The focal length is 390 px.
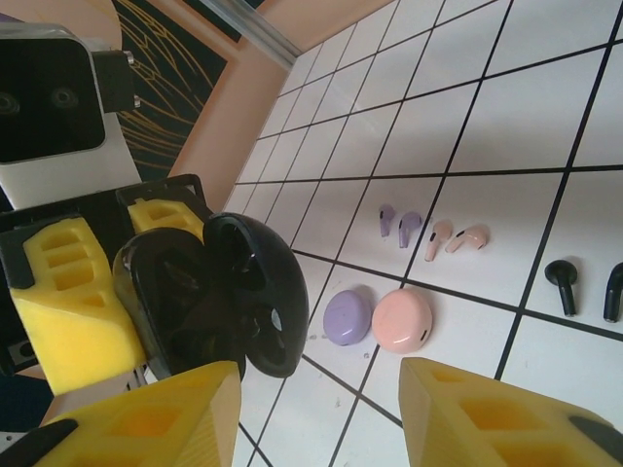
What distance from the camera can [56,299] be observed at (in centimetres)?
10.2

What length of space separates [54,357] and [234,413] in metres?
0.05

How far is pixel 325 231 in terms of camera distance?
17.56 inches

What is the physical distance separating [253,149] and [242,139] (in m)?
0.07

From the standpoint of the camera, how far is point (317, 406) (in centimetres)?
33.9

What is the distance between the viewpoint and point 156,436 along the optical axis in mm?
60

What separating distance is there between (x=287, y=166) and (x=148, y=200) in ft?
1.52

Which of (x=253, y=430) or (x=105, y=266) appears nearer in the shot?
(x=105, y=266)

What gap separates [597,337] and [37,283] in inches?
9.90

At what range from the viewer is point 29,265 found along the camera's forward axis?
0.370 feet

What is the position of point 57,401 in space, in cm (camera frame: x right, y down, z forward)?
(-46.0, 29.8, 69.1)

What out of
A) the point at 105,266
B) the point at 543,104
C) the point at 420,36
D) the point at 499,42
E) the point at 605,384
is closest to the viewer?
the point at 105,266

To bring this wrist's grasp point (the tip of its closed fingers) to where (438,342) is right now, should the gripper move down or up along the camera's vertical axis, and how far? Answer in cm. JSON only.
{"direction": "down", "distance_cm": 4.1}

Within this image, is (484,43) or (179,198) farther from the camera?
(484,43)

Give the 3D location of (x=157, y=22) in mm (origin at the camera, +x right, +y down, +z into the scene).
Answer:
(-292, -407, 722)

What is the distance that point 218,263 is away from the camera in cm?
10.4

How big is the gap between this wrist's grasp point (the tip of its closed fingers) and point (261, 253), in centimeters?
3.4

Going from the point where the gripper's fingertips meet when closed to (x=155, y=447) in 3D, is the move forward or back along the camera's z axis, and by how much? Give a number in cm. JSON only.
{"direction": "back", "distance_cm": 3.6}

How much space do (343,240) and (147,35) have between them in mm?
597

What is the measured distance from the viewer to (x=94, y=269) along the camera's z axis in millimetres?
114

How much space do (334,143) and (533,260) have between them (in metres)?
0.33

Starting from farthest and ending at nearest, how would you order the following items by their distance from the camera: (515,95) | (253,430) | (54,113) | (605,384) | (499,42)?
(253,430) → (499,42) → (515,95) → (605,384) → (54,113)

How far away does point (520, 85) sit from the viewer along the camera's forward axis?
31.4cm

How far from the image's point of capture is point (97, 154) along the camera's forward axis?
15.4 cm

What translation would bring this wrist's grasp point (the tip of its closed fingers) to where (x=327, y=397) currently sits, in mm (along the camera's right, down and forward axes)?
(12, 105, 241)

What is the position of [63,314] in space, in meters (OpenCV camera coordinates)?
(-0.064, 0.020, 0.099)
